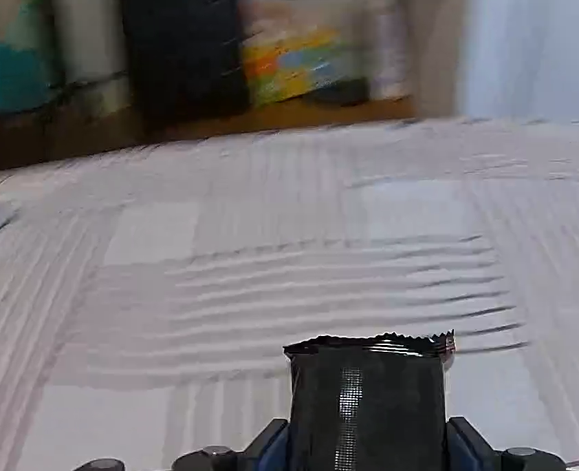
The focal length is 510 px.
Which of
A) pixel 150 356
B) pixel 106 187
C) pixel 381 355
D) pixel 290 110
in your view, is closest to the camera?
pixel 381 355

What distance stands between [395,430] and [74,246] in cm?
21.0

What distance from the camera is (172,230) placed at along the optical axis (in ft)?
0.871

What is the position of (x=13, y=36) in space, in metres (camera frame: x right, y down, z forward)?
(-0.949, -0.700, 1.471)

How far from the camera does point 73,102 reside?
1.529m

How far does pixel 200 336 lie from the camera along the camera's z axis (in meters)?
0.199

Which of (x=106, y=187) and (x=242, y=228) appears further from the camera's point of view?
(x=106, y=187)

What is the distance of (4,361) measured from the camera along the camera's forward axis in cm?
19.9

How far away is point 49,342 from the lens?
0.672 feet

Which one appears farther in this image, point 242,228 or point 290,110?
point 290,110

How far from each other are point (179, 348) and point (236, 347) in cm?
2.3

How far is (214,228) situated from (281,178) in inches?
2.28

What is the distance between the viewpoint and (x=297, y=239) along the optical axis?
0.810ft

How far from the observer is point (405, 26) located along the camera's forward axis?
1.490 metres

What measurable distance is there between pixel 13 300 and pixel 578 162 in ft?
1.156

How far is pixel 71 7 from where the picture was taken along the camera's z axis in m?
1.393

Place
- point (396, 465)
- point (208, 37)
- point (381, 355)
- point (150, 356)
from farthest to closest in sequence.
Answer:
point (208, 37) → point (150, 356) → point (381, 355) → point (396, 465)

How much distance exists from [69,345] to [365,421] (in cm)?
14.0

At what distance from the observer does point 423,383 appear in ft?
0.427

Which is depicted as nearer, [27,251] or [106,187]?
[27,251]

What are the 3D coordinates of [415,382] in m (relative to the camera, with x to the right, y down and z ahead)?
(0.034, 0.039, 0.130)

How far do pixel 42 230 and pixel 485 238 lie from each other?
0.820 ft

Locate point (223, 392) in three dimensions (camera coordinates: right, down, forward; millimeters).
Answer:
(-24, 55, 175)
